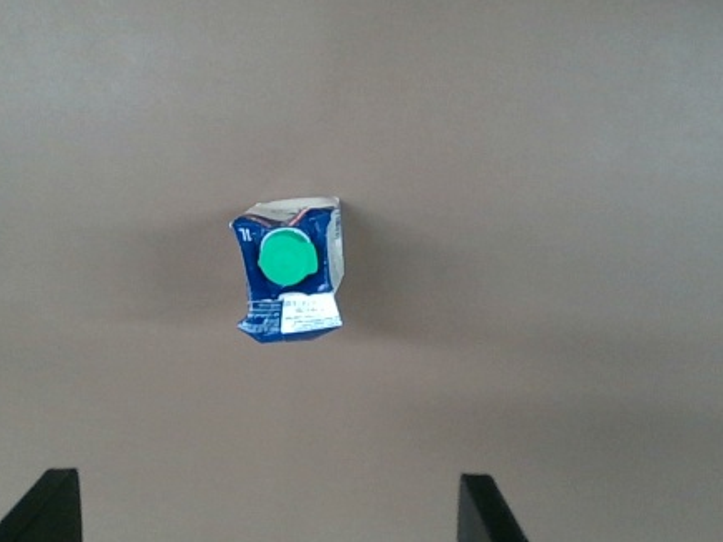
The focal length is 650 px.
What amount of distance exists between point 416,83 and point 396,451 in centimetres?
33.2

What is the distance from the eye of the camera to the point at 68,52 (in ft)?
1.772

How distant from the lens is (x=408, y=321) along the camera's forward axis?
584 mm

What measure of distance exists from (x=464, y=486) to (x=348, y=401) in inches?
17.73

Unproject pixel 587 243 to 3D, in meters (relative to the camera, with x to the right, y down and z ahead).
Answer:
(0.197, -0.024, 0.577)

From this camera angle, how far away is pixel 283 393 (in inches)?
23.34

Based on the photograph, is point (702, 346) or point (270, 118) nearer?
point (270, 118)

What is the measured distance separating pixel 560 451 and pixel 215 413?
1.053 feet

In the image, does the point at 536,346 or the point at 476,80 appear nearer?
the point at 476,80

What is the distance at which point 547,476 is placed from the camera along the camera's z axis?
0.610 m

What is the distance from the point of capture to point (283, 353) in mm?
587

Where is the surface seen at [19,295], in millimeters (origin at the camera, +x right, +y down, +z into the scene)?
(-317, 23, 573)

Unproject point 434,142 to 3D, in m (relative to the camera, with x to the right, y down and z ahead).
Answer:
(0.063, -0.112, 0.560)

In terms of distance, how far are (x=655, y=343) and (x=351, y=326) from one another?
0.272 m

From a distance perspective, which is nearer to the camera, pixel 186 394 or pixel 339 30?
pixel 339 30

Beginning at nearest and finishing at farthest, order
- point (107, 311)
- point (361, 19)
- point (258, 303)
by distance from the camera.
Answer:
point (258, 303)
point (361, 19)
point (107, 311)

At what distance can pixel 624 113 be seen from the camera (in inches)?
22.06

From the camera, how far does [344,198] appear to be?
0.566m

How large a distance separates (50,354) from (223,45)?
12.79 inches

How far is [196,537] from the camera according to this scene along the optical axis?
614 millimetres

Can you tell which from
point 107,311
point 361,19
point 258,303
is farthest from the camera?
point 107,311

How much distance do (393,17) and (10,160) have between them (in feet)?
1.184

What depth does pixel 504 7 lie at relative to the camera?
0.544 metres
